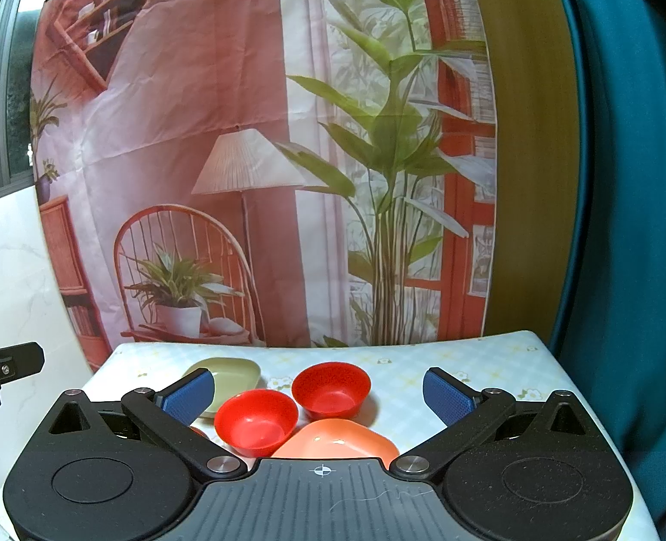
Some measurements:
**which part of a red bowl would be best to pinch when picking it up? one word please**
rim

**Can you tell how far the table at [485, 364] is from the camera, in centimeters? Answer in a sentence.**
From the look of it, the table at [485, 364] is 53.2 centimetres from the camera.

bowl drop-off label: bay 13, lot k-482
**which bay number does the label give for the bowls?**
the label says bay 13.

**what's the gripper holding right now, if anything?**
nothing, the jaws are open

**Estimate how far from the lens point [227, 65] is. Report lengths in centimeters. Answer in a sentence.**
Relative to the camera, point [227, 65] sits at a depth of 51.2 centimetres.

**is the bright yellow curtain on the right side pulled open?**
the curtain is teal, not yellow

